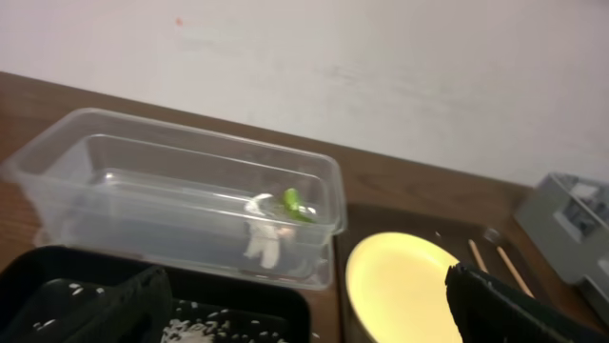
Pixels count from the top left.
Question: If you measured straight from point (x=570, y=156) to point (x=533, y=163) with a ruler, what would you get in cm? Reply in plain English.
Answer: Best guess: 7.3 centimeters.

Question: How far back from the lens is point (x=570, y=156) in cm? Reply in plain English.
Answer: Point (x=570, y=156) sits about 64.4 centimeters away.

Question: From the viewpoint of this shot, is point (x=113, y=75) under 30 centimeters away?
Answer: nope

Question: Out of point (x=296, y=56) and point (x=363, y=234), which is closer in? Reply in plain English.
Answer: point (x=363, y=234)

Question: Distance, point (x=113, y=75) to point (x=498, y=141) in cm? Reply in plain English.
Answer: Approximately 75.2 centimeters.

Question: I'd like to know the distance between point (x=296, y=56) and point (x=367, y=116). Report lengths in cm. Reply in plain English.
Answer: roughly 17.6 centimeters

